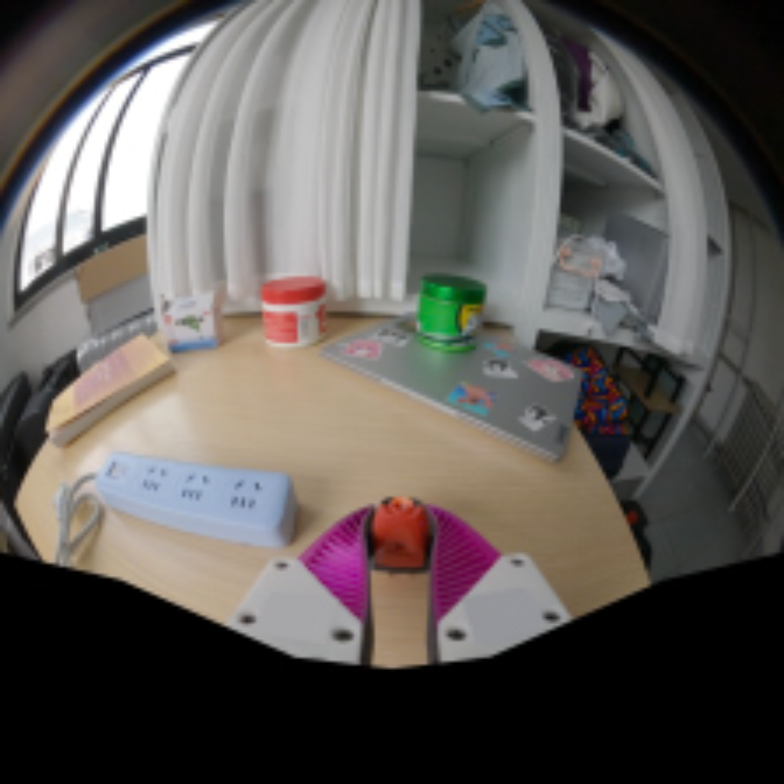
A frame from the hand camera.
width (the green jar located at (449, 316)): 8 centimeters
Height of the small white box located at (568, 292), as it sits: 11 centimeters
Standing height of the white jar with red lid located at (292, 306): 9 centimeters
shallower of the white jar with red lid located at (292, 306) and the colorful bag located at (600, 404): the white jar with red lid
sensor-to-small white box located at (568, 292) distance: 53 centimeters
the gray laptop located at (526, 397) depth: 32 centimeters
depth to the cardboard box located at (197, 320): 40 centimeters
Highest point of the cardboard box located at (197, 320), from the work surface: 8 centimeters
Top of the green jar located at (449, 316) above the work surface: 10 centimeters
